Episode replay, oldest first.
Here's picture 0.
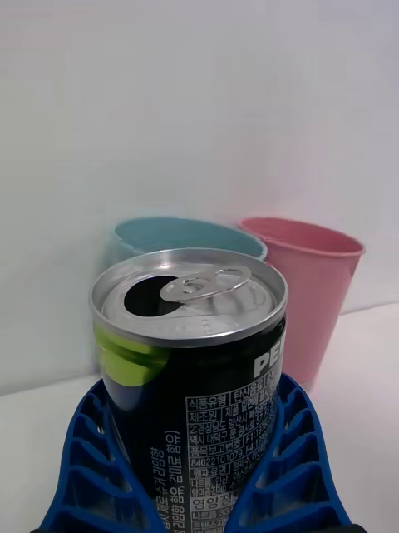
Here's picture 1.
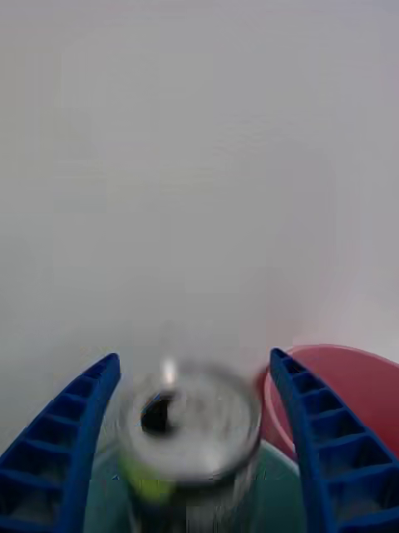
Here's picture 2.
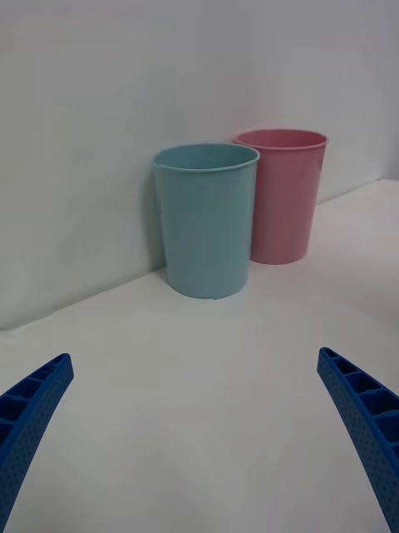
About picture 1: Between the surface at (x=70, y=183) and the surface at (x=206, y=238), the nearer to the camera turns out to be the surface at (x=70, y=183).
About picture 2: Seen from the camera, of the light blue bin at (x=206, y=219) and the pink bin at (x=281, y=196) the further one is the pink bin.
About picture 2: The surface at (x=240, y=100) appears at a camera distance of 597 mm.
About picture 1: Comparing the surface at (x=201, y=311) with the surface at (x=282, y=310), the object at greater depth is the surface at (x=282, y=310).
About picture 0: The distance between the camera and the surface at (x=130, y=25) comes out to 325 mm.
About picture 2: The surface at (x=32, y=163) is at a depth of 448 mm.
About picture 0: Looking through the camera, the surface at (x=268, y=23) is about 392 mm away.
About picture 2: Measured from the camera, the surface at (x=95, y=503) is 307 mm away.
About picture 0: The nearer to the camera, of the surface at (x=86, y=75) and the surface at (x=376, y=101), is the surface at (x=86, y=75).
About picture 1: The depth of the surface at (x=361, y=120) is 259 mm.
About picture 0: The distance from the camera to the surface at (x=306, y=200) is 535 mm.
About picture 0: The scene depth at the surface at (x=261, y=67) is 409 mm.
